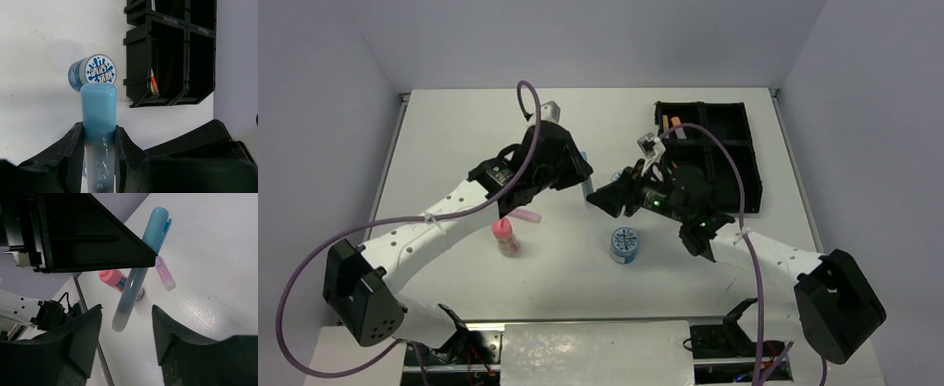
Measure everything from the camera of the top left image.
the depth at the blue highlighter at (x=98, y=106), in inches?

about 5.0 in

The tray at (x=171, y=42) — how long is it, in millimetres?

about 187 mm

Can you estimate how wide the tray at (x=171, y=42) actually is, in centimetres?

about 12.9 cm

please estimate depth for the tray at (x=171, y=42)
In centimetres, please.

about 44.5 cm

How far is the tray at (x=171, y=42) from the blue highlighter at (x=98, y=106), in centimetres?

about 38.4 cm

